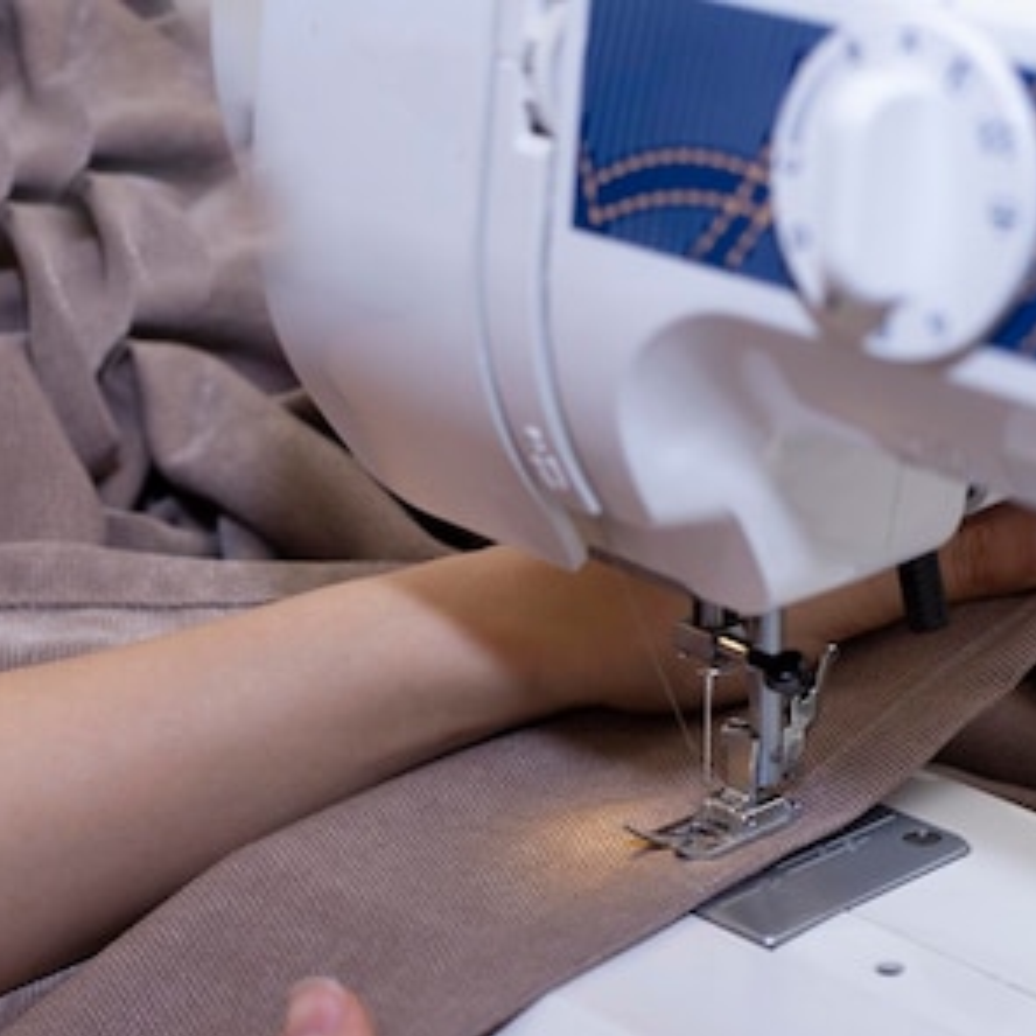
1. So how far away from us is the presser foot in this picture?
70cm
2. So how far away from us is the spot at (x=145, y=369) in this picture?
90cm
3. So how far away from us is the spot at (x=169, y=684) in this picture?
74cm
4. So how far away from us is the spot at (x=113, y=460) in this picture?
90cm
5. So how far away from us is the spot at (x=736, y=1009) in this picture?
67cm
